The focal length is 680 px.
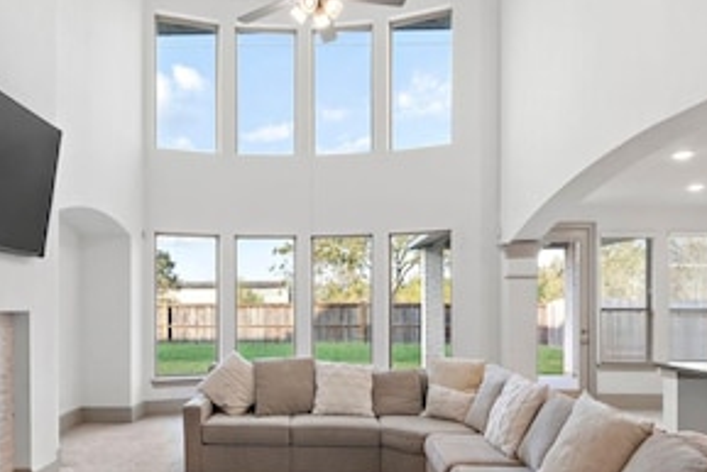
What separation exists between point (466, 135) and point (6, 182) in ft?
17.4

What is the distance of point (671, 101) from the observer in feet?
12.7

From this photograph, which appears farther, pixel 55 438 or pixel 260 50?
pixel 260 50

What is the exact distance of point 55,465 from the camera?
15.3 ft

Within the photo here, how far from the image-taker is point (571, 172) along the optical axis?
5.29 metres

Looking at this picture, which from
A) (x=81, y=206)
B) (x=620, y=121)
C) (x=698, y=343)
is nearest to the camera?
(x=620, y=121)

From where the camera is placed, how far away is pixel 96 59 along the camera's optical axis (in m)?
6.38

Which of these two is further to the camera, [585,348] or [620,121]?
[585,348]

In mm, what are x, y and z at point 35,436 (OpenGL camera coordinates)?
(-2193, -1385, -4397)

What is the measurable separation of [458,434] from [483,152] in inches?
155

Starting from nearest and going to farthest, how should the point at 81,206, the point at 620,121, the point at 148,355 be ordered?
1. the point at 620,121
2. the point at 81,206
3. the point at 148,355

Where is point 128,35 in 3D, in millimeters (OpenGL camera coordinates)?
(-2430, 2119, -7320)

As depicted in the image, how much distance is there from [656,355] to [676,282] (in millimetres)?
1035

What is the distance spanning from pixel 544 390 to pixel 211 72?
19.4ft

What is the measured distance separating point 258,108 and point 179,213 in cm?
162

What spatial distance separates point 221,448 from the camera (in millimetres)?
4884

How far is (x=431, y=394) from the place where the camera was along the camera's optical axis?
5.39 metres

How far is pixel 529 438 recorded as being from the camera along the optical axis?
3.77 metres

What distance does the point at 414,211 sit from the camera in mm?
8060

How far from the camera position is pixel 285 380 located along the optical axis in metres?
5.48

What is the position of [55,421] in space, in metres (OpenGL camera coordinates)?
(-2.22, -1.38, -4.76)

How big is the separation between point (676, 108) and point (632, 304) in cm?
596

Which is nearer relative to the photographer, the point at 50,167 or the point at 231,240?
the point at 50,167
